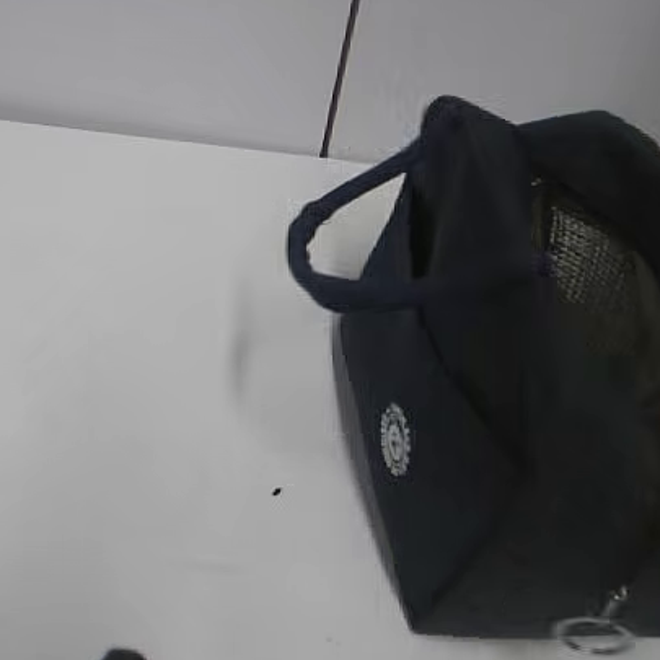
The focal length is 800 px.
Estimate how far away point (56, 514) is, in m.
0.40
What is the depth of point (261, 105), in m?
0.67
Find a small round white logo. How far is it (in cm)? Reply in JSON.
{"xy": [393, 421], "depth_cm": 39.6}
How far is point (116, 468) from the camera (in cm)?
42.1
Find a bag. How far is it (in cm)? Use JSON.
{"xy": [509, 356], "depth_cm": 31.1}
